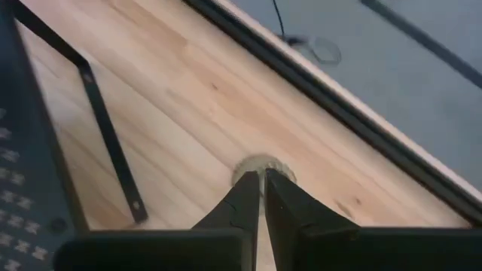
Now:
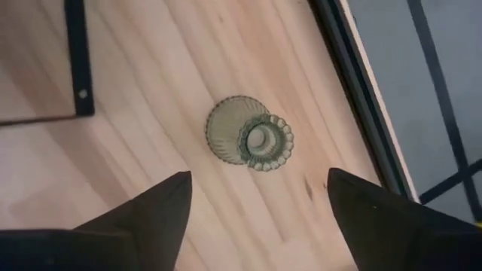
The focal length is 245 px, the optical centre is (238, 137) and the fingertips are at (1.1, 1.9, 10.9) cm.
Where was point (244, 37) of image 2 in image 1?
[233, 113]
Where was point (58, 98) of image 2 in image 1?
[120, 216]
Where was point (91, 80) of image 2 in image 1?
[139, 193]
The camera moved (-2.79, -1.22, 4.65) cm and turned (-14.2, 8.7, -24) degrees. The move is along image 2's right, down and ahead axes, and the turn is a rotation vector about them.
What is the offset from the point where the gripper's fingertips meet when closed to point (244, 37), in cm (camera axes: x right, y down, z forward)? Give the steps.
In image 1: (233, 113)
Lens distortion: small
With the camera's turn undone = (233, 113) rotated by (14.2, -8.7, 24) degrees = (219, 42)
Parallax in x = 219 - 244 = -25 px
Pixels from centre = 219 - 238 = -19 px
Depth = (focal length * move right - pixels from centre * move ahead) / parallax = (245 * (-2.79) - (-19) * 4.65) / (-25) = (-683.55 - (-88.35)) / (-25) = -595.2 / (-25) = 23.8 cm
Right of the camera = (x - centre x) * depth / focal length = (244 - 238) * 23.8 / 245 = 0.6 cm
Down from the camera = (y - centre y) * depth / focal length = (37 - 137) * 23.8 / 245 = -9.7 cm
Offset = (right, down, depth) - fingertips = (0.6, -9.7, 23.8) - (1.1, 1.9, 10.9) = (-0.5, -11.6, 12.9) cm
Between the fingers? no
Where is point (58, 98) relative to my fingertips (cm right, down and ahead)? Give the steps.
In image 1: (120, 216)
Lens distortion: small
With the camera's turn undone = (120, 216) rotated by (14.2, -8.7, 24) degrees = (63, 93)
Parallax in x = 63 - 58 = 5 px, too small to triangulate
Depth by eye ~ 21.4 cm
Right of the camera ~ -15.9 cm
Down from the camera ~ -3.4 cm
Offset = (right, down, depth) - fingertips = (-15.9, -3.4, 21.4) - (1.1, 1.9, 10.9) = (-17.0, -5.3, 10.5) cm
Between the fingers? no
